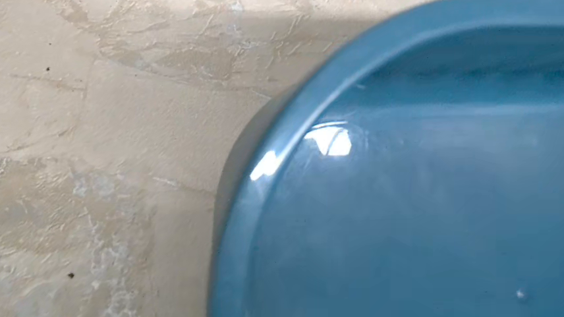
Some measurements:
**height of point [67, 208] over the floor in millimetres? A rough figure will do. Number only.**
0

